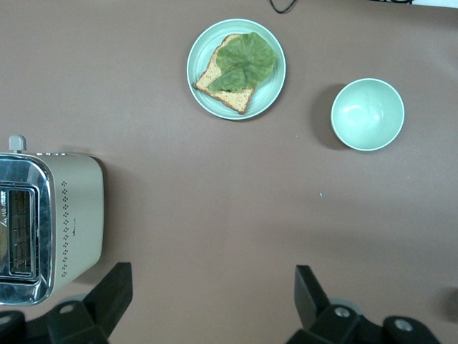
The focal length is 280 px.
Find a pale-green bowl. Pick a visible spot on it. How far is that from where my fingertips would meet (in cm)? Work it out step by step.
Where the fingertips would meet: at (213, 280), depth ≈ 16.4 cm
Pale-green bowl: at (366, 114), depth ≈ 55.6 cm
Ahead = object depth − fingertip depth = 55.6 − 16.4 = 39.2 cm
Right of the fingertips ≈ 28.3 cm
Down from the fingertips ≈ -18.5 cm
Straight-line distance = √(ahead² + right² + down²) = √(39.2² + 28.3² + (-18.5)²) = 51.8 cm
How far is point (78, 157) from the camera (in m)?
0.551
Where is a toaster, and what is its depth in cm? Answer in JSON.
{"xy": [50, 222], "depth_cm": 43.9}
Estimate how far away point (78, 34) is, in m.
0.592
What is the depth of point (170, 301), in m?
0.616
